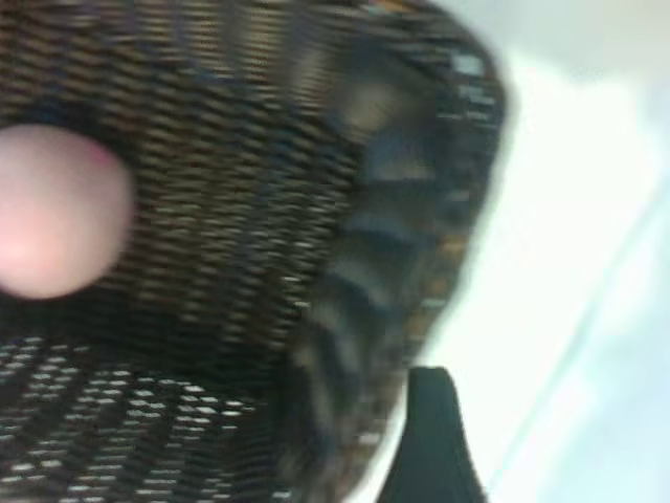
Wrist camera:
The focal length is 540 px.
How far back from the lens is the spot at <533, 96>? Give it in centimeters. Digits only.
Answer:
26.9
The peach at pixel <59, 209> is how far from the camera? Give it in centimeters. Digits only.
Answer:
21.1
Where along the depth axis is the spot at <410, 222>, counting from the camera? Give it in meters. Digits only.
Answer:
0.191
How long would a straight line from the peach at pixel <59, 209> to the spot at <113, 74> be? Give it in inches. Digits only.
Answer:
2.8
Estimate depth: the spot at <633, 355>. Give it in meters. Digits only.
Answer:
0.272
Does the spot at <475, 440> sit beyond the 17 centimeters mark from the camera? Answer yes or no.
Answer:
Yes
